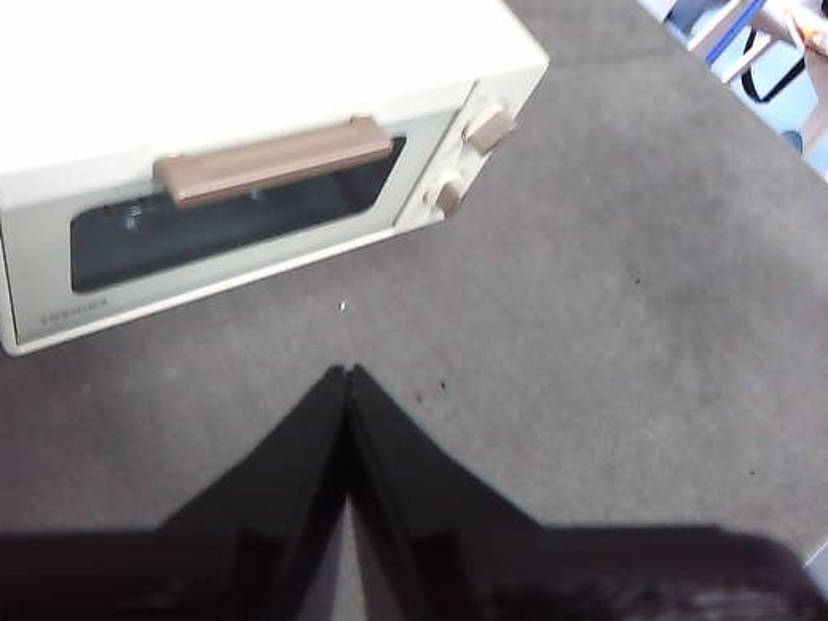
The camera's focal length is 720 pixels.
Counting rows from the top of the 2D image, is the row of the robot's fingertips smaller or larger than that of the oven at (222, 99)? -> Larger.
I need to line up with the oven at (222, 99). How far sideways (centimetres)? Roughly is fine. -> Left by 7 cm.
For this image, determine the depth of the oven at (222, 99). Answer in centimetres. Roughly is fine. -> 38 cm.
